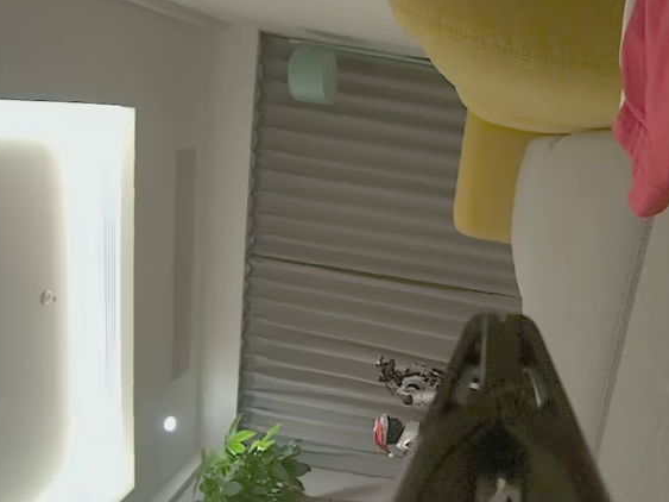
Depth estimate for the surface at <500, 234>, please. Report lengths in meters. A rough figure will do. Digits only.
3.0

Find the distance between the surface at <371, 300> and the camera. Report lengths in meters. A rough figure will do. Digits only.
4.1

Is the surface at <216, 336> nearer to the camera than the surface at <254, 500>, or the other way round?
surface at <254, 500>

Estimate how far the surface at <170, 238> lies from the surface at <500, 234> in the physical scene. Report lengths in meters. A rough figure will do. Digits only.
2.0

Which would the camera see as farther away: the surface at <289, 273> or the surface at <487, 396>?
surface at <289, 273>

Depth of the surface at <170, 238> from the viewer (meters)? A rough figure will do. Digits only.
3.9

